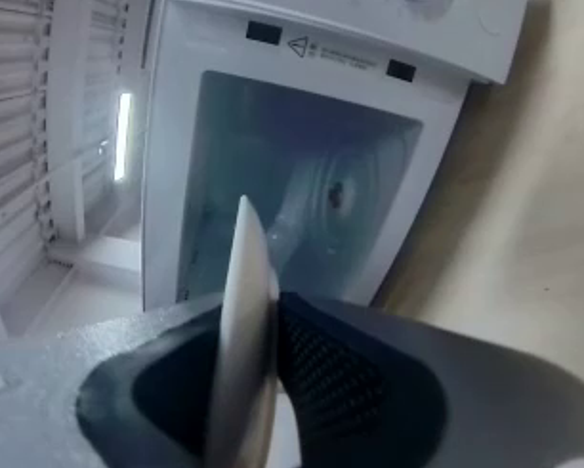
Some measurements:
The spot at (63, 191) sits 245.2 centimetres from the camera.
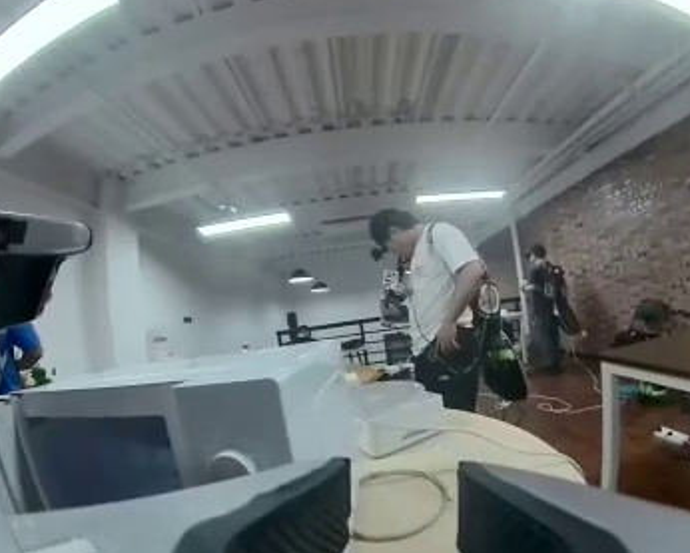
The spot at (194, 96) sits 228.8 centimetres from the camera.
